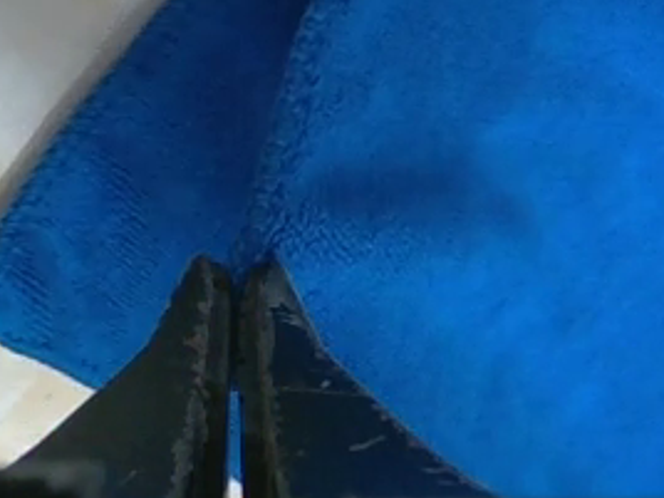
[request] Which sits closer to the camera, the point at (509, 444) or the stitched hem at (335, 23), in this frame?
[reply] stitched hem at (335, 23)
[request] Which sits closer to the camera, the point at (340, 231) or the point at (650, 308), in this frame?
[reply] point at (340, 231)
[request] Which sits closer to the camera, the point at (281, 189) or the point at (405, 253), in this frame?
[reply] point at (281, 189)
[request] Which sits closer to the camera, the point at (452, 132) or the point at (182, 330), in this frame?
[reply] point at (182, 330)
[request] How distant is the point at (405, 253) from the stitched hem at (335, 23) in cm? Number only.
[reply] 6.0
